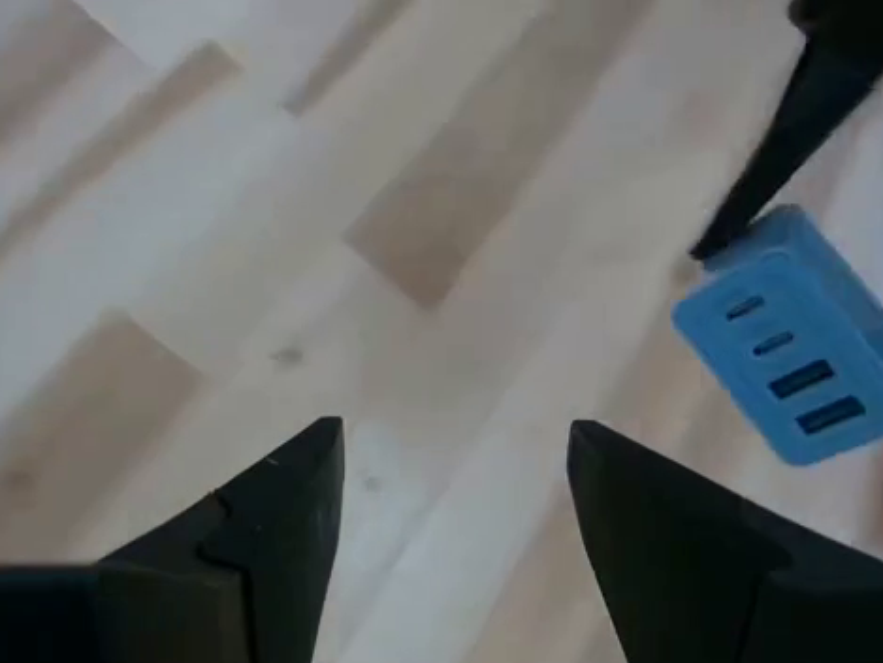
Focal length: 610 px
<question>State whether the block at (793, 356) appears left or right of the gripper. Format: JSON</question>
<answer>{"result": "right"}</answer>
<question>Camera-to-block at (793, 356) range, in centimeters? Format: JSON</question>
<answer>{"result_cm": 12.6}</answer>
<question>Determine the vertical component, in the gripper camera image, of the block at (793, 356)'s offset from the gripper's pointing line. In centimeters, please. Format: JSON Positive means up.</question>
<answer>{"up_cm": 0.8}</answer>
